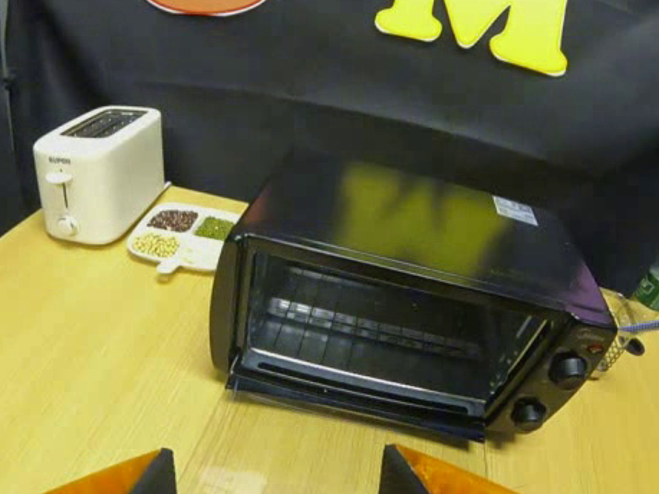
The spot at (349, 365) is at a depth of 40.8 cm.
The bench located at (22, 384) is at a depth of 34.7 cm.
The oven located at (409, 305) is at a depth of 48.3 cm.
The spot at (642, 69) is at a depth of 61.9 cm.
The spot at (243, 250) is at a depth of 33.1 cm.
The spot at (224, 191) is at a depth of 82.5 cm.
